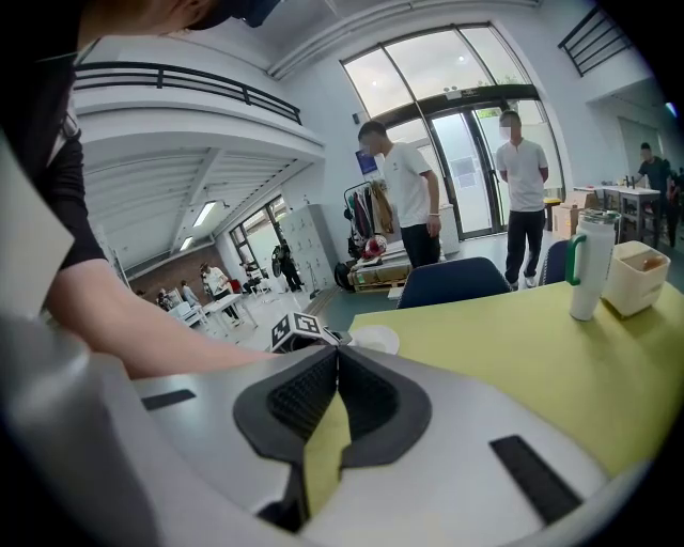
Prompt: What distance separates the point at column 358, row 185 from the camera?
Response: 264.1 centimeters

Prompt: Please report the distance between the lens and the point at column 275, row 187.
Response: 359.0 centimeters

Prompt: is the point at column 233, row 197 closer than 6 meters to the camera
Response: yes

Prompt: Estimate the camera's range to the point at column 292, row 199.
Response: 359.0 centimeters

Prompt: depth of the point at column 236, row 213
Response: 440.7 centimeters

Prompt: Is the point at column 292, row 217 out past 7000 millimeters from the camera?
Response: no

